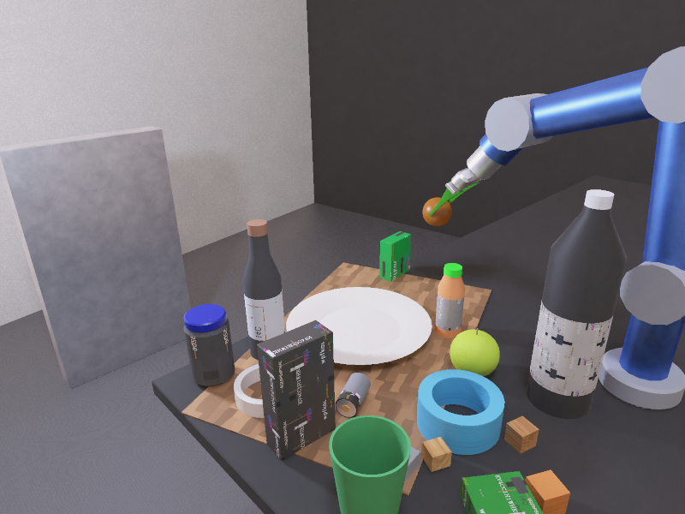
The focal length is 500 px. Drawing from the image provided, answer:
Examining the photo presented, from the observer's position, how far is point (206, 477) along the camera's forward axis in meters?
1.73

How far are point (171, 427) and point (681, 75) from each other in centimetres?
194.6

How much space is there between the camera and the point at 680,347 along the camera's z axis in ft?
2.75

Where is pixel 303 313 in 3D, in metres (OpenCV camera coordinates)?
(-0.073, 0.105, 0.926)

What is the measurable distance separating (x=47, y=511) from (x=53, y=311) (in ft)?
2.49

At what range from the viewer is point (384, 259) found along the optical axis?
1.06m

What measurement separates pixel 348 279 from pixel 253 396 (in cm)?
40.4

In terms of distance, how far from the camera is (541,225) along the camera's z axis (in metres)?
1.36

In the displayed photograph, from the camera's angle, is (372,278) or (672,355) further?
(372,278)

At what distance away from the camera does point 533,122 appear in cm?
77.0

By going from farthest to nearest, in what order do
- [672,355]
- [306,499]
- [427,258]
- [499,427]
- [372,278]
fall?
[427,258]
[372,278]
[672,355]
[499,427]
[306,499]

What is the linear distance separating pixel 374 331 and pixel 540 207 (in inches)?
34.21

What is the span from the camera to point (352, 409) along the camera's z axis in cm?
68.3

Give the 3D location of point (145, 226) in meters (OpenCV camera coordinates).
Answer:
(-0.864, -0.134, 2.185)

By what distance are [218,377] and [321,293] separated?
29.7 cm

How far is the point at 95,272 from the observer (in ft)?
6.86

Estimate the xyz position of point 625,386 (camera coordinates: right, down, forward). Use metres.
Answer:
(0.402, 0.184, 0.706)

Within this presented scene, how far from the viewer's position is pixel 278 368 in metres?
0.57

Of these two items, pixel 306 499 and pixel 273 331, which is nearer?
pixel 306 499

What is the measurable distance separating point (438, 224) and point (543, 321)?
34.8 cm

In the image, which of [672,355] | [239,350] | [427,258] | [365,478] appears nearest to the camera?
[365,478]

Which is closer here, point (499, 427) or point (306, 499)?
point (306, 499)

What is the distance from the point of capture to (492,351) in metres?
0.74
